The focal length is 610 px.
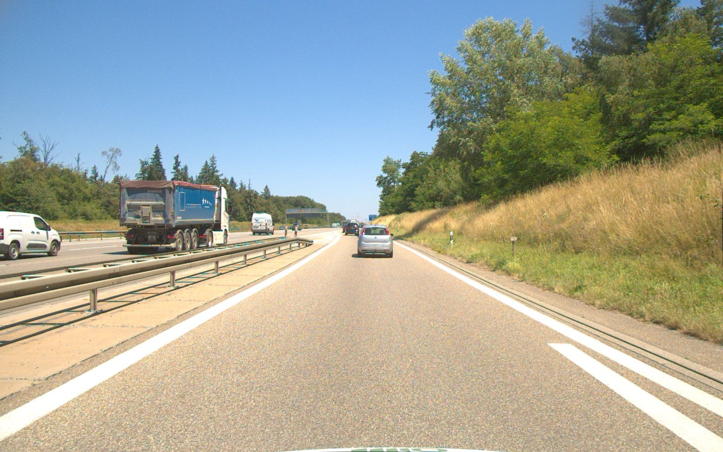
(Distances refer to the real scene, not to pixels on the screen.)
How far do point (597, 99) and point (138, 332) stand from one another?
1356 inches

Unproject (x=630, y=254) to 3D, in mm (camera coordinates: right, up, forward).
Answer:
(5970, -699, 13797)

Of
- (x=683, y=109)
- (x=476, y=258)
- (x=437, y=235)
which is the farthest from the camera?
(x=437, y=235)

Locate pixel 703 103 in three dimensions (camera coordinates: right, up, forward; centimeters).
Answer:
(1772, 599, 3205)

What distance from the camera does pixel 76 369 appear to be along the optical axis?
6188mm

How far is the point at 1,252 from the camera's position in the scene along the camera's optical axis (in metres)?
22.8

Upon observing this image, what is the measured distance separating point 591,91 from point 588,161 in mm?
7427

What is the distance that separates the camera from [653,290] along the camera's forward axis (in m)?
10.5

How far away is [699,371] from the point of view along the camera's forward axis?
21.1ft

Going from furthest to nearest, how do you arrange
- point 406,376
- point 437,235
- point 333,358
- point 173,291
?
point 437,235, point 173,291, point 333,358, point 406,376

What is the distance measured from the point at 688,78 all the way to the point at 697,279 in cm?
2659

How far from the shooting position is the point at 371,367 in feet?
21.1

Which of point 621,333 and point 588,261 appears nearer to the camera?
point 621,333

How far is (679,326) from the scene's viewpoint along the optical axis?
8.89 m

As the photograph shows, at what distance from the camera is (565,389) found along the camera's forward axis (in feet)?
19.0

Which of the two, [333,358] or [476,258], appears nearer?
[333,358]

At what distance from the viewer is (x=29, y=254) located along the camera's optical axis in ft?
81.1

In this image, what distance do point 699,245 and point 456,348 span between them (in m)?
7.01

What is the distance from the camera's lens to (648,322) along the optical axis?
30.9 feet

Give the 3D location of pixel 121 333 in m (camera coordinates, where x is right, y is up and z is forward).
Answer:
(-3.32, -1.43, 8.22)

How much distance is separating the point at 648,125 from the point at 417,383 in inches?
1318

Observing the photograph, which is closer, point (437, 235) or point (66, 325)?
point (66, 325)

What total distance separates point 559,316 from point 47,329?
7.93 m
